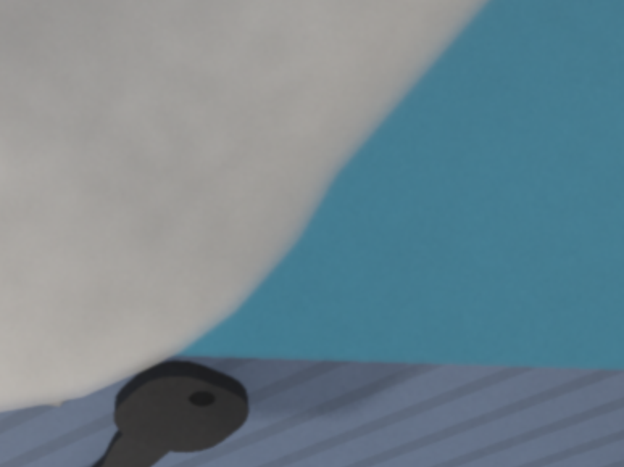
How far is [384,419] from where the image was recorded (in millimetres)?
147

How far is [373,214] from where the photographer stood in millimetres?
56

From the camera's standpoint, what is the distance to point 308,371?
13.6 centimetres

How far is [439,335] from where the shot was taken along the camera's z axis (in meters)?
0.065

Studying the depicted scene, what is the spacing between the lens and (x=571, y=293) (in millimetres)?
63
